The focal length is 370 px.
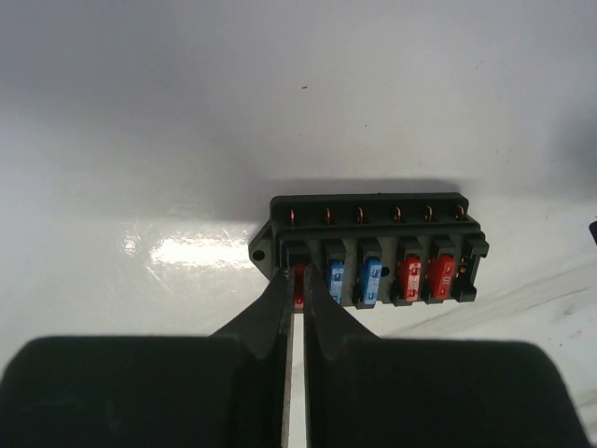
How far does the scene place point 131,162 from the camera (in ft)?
0.50

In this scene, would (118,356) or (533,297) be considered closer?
(118,356)

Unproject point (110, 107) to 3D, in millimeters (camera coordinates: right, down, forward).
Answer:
(-74, -46, 142)

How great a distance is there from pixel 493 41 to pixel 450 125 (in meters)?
0.04

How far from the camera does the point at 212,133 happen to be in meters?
0.15

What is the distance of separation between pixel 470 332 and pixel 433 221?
9.8 cm

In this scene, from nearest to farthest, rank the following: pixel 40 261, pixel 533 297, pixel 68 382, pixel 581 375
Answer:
pixel 68 382 < pixel 40 261 < pixel 533 297 < pixel 581 375

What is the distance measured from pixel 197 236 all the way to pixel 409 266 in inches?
3.76

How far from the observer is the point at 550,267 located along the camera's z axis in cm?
20.6

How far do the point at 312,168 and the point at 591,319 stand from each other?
0.684ft

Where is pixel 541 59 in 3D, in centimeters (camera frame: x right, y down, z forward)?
(10.5, -7.2, 15.6)

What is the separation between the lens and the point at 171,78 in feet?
0.46

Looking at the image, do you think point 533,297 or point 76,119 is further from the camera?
point 533,297

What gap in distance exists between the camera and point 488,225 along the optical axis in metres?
0.19

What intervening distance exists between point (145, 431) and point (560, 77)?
20.1 cm

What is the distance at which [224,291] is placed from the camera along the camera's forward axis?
0.604ft

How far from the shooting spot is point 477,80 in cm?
15.6

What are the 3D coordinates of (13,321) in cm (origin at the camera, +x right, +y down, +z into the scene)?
(-13.9, 4.7, 17.6)

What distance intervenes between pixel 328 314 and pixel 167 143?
0.10 m

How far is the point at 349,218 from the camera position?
0.16 meters

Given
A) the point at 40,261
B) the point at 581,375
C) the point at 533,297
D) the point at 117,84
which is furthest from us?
the point at 581,375

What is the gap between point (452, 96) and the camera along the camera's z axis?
158 millimetres

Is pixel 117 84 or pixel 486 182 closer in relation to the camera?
pixel 117 84
